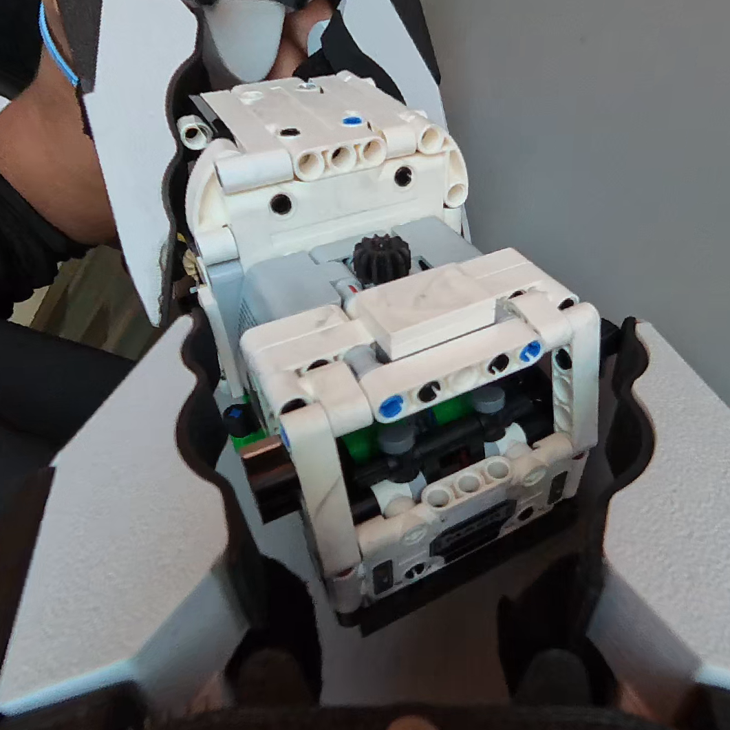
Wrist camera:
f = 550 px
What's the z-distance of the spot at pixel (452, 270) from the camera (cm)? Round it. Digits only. 13
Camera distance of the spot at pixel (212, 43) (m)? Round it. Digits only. 0.20
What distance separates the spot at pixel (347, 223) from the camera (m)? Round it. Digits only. 0.15
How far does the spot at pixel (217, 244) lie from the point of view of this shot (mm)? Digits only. 141
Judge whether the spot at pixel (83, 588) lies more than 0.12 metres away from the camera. no
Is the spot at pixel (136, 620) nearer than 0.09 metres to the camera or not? yes
